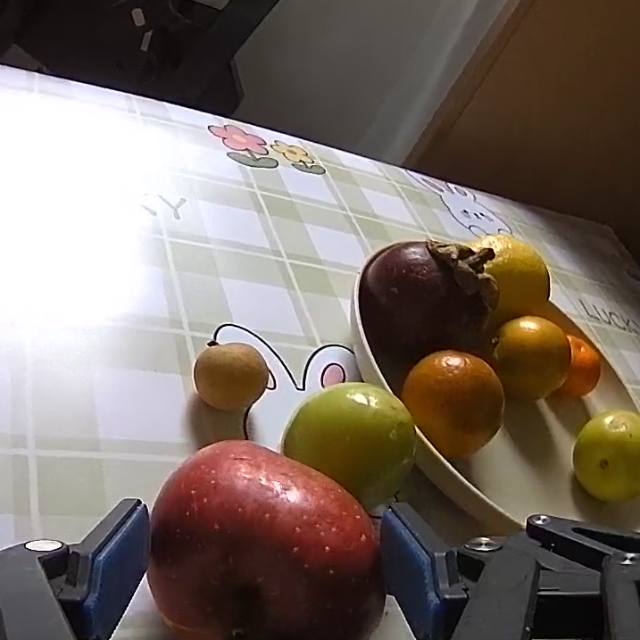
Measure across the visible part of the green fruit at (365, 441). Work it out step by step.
Actual size ≈ 4.3 cm
Endpoints: (303, 401), (409, 470)
Apparent size = √((409 - 303)² + (470 - 401)²) = 126 px
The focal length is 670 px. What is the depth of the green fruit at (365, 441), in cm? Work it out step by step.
Distance = focal length · actual size / apparent size = 670 · 4.3 / 126 = 22.9 cm
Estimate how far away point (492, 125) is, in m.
0.65
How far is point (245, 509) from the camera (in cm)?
14.3
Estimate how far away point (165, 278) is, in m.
0.29
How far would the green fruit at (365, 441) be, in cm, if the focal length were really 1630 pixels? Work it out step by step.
Distance = focal length · actual size / apparent size = 1630 · 4.3 / 126 = 55.6 cm
